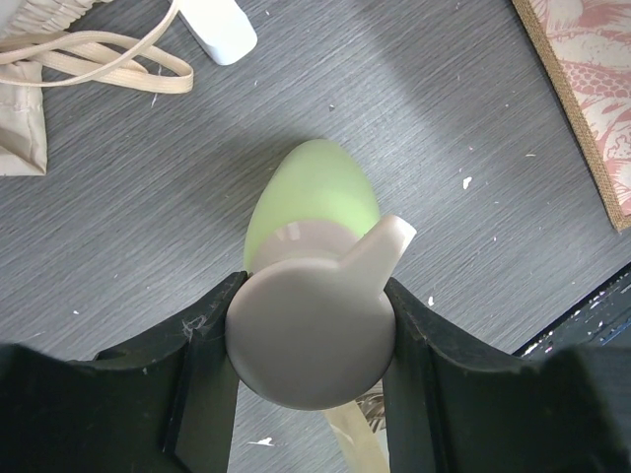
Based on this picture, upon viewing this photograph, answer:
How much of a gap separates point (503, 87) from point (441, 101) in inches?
2.21

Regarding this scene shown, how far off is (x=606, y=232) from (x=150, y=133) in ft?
1.379

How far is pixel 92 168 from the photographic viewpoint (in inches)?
9.43

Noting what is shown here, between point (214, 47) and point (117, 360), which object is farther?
point (214, 47)

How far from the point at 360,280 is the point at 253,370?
0.038 metres

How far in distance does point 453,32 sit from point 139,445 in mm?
312

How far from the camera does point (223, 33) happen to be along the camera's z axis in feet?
0.710

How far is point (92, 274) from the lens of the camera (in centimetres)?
25.7

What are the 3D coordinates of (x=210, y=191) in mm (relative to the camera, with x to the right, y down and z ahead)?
(-72, -32, 264)

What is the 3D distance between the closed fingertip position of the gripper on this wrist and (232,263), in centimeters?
14.5

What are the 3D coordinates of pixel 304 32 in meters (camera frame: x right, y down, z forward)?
(-0.007, -0.135, 0.251)

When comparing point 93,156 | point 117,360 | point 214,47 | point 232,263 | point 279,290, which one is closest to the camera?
point 117,360

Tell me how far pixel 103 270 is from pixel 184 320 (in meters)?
0.197

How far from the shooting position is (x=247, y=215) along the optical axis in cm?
27.6

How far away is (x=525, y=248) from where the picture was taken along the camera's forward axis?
35.6 cm

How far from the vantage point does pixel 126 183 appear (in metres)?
0.248

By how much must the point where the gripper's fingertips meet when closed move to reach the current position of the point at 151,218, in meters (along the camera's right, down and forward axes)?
(-0.108, -0.030, 0.108)

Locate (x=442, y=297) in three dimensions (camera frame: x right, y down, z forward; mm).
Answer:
(113, 52, 344)

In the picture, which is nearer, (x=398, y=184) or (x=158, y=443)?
(x=158, y=443)

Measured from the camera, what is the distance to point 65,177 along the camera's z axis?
237mm

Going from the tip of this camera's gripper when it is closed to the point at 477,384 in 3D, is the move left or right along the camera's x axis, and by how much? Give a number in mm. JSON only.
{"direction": "right", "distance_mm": 27}

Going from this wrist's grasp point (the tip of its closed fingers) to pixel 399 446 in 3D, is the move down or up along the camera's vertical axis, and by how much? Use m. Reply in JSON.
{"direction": "down", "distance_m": 0.041}

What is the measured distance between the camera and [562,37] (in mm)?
293

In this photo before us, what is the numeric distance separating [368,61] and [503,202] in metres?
0.169

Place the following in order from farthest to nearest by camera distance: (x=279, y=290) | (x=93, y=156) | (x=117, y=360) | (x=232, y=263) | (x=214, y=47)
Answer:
1. (x=232, y=263)
2. (x=93, y=156)
3. (x=214, y=47)
4. (x=279, y=290)
5. (x=117, y=360)

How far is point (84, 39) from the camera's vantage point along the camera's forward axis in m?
0.212

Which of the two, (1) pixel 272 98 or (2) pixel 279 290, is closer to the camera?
(2) pixel 279 290
